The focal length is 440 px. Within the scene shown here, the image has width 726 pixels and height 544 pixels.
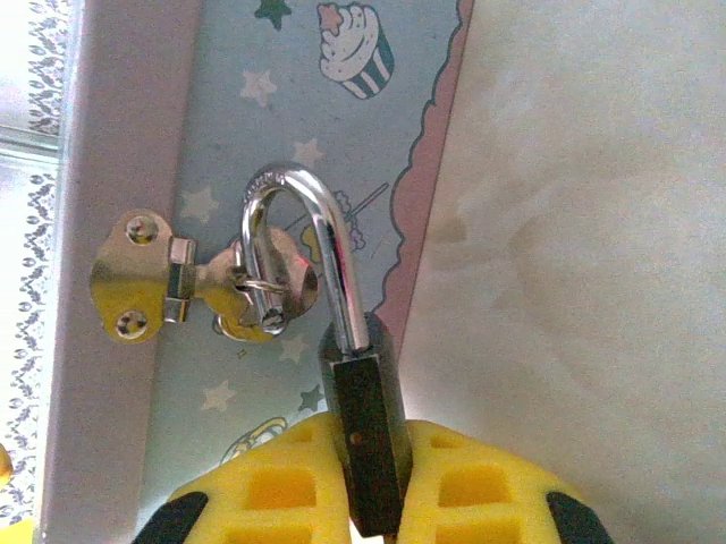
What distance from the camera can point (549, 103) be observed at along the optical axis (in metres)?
0.084

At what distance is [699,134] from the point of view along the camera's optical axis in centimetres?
6.4

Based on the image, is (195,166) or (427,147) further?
(427,147)

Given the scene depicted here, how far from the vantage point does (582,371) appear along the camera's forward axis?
0.075m

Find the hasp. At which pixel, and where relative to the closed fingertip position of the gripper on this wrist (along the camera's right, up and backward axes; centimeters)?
(170,282), offset (-3.8, 3.4, 1.0)

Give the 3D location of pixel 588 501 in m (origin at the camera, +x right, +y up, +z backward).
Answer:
(0.037, -0.038, -0.073)

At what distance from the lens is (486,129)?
0.315ft

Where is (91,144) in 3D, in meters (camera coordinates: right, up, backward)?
(-0.045, 0.021, -0.072)

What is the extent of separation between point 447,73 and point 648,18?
0.140 feet

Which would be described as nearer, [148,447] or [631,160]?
[631,160]

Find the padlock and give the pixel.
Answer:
(361, 385)

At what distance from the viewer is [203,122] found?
0.265 feet

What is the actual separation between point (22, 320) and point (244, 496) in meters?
0.652

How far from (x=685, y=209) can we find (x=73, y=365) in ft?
0.344

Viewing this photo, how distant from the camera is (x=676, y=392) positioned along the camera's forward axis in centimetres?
6.4

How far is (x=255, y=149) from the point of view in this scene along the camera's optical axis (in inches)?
3.41

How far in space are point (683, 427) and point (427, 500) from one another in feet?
0.126

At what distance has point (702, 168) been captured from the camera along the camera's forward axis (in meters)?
0.063
